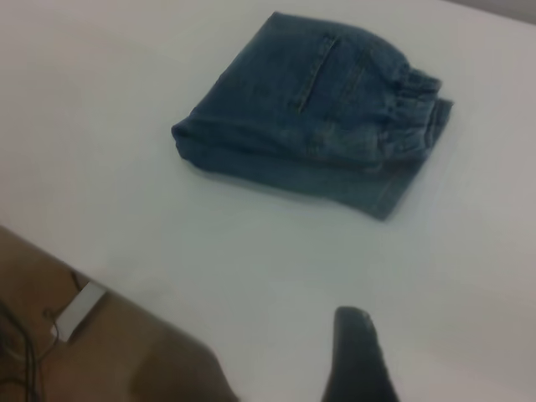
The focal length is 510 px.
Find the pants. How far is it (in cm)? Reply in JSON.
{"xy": [318, 110], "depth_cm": 57.4}
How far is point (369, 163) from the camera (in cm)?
53.6
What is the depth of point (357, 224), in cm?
51.2
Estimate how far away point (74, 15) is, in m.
0.731
